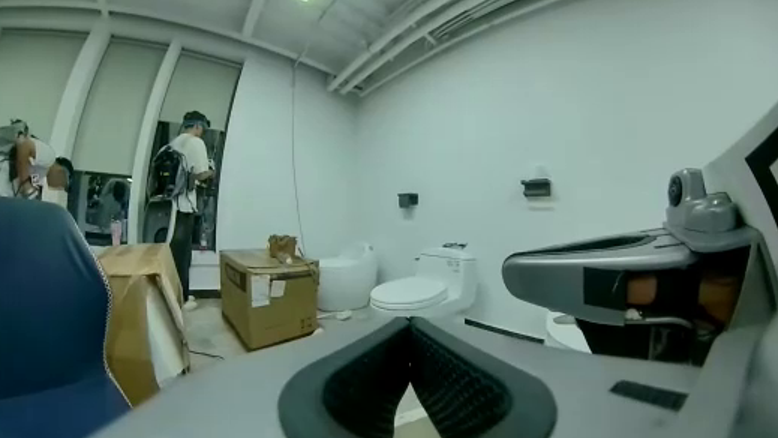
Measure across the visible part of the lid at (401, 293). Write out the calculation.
True size ~ 42.5 cm
Edge pixels: (372, 293), (445, 293)
Size in pixels = 445 - 372 = 73 px
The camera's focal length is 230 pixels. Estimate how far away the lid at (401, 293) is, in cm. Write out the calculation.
Depth = focal length * true size / size in pixels = 230 * 42.5 / 73 = 133.9 cm
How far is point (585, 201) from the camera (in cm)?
121.4
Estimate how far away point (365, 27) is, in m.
2.18
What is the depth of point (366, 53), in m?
2.14
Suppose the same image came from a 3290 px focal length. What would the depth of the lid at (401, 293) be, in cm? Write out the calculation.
Depth = focal length * true size / size in pixels = 3290 * 42.5 / 73 = 1915.4 cm
